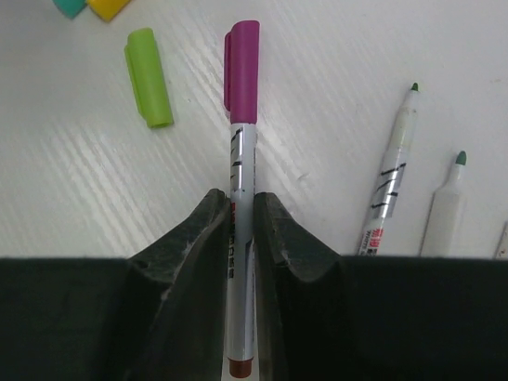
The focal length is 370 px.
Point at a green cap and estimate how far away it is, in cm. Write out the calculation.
Pixel: (144, 64)
Edge pixels: (136, 30), (158, 127)
Size in pixels = √((158 − 136)² + (127 − 30)²) = 99 px
Real size ≈ 4.2 cm
Depth = focal length × real size / size in pixels = 370 × 4.2 / 99 = 15.7 cm
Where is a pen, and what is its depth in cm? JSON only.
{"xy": [385, 194], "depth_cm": 16.0}
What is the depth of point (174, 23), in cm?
16.4
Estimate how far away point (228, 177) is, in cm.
15.9
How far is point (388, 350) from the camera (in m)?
0.029
